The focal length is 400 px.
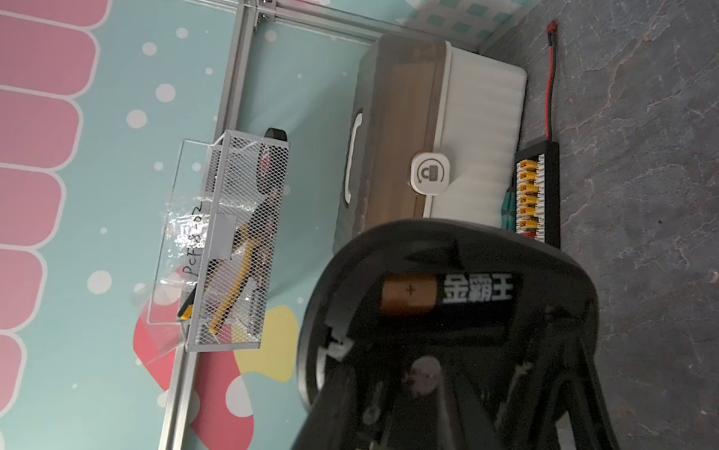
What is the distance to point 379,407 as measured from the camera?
107 millimetres

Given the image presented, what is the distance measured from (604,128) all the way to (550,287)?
35.3 centimetres

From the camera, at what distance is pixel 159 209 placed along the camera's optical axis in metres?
0.657

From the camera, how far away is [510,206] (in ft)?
1.706

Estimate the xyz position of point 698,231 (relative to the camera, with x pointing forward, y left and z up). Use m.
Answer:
(0.288, -0.261, -0.005)

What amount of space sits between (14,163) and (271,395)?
19.31 inches

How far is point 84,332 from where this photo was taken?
638mm

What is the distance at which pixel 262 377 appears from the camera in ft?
2.231

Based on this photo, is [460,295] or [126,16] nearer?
[460,295]

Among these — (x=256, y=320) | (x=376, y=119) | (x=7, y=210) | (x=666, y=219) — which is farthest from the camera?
(x=7, y=210)

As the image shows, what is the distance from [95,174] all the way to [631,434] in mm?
732

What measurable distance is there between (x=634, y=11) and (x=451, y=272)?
16.16 inches

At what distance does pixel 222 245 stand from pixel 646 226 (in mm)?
459

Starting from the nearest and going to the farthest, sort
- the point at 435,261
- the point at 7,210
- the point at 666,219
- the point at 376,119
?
the point at 435,261 < the point at 666,219 < the point at 376,119 < the point at 7,210

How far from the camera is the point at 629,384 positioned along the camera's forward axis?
34.9 cm

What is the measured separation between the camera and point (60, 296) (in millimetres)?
634

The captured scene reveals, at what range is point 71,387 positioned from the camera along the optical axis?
0.634 metres

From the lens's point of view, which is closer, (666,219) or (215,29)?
(666,219)

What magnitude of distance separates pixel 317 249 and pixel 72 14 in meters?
0.512

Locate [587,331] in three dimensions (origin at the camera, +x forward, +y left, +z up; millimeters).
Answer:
(125, -72, -31)

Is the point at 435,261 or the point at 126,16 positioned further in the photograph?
the point at 126,16

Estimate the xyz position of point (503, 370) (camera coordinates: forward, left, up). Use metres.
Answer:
(0.119, -0.042, -0.038)

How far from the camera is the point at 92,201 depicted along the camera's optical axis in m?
0.642
